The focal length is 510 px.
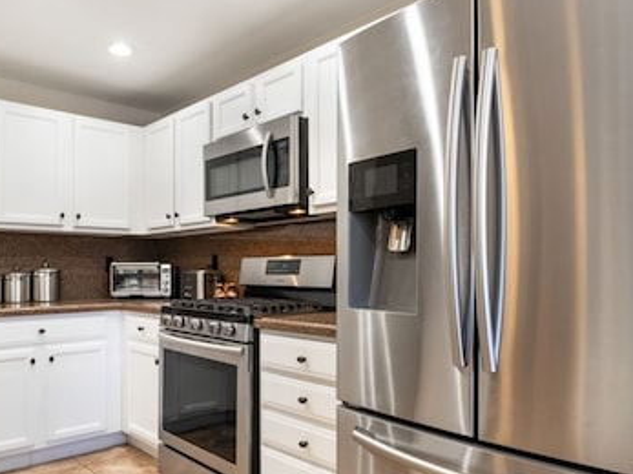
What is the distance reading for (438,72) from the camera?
135cm

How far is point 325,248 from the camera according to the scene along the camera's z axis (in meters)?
2.81

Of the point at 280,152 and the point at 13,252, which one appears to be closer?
the point at 280,152

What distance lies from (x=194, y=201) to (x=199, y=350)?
1.14 m

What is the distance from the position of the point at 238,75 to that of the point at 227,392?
2198 mm

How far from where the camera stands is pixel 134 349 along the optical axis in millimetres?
3032

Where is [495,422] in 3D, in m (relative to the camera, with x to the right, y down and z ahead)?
(0.41, 0.43, 1.17)

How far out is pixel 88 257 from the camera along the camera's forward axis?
371 centimetres

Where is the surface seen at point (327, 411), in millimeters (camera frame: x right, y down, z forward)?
(35, 662, 1862)

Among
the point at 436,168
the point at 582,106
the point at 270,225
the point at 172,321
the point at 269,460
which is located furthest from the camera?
the point at 270,225

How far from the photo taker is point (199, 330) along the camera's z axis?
2429 mm

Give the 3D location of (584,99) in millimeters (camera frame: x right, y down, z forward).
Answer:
(536, -270, 1128)

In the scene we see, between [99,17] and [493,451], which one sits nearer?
[493,451]

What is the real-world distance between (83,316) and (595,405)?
280 centimetres

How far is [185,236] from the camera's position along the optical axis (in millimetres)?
3837

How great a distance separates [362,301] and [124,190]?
8.54 feet

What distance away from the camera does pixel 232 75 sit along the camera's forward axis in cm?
352

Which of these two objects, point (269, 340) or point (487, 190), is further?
point (269, 340)

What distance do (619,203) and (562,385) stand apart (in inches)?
15.1

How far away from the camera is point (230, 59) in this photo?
3.25 meters

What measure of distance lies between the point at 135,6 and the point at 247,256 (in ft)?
4.98

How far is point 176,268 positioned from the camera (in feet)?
12.5

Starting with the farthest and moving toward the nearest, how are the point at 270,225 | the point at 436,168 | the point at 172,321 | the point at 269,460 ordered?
1. the point at 270,225
2. the point at 172,321
3. the point at 269,460
4. the point at 436,168
